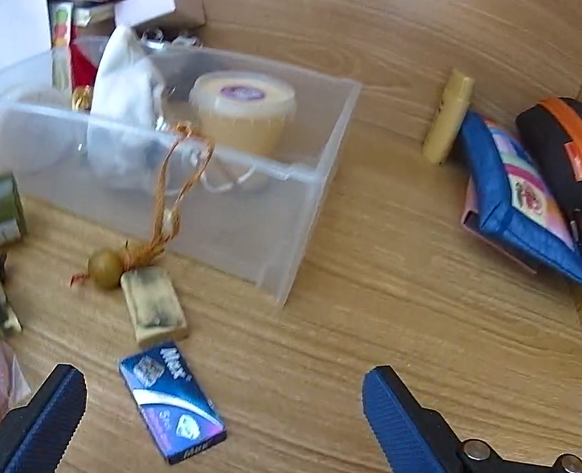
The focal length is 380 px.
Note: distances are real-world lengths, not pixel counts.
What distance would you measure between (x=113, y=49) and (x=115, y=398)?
19.9cm

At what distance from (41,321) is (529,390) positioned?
0.923ft

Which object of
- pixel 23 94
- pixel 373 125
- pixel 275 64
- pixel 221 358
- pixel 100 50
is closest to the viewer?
pixel 221 358

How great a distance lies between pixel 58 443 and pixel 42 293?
0.121 metres

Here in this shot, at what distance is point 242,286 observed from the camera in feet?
0.663

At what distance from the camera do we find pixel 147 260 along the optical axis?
185 millimetres

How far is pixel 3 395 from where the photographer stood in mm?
114

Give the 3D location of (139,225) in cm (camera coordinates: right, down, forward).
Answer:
(-8.4, -0.7, 20.1)

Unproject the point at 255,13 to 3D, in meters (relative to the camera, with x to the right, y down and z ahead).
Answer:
(-0.028, -0.249, 0.370)

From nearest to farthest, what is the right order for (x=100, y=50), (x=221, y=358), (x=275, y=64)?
(x=221, y=358), (x=275, y=64), (x=100, y=50)

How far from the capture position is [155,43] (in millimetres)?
285

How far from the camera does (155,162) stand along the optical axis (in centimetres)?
16.6

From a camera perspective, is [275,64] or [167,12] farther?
[167,12]

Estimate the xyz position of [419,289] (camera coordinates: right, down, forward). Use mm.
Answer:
(83, 32, 232)

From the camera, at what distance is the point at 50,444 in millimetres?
66

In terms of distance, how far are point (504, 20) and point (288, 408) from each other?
16.25 inches

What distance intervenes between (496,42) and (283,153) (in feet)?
0.889

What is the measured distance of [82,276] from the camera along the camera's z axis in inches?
6.90

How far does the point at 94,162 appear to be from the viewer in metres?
0.179

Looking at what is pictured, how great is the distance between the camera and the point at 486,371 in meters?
0.195

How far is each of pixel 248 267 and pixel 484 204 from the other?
17.7 centimetres

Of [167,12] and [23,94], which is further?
[167,12]

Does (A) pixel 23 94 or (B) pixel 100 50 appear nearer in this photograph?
(A) pixel 23 94
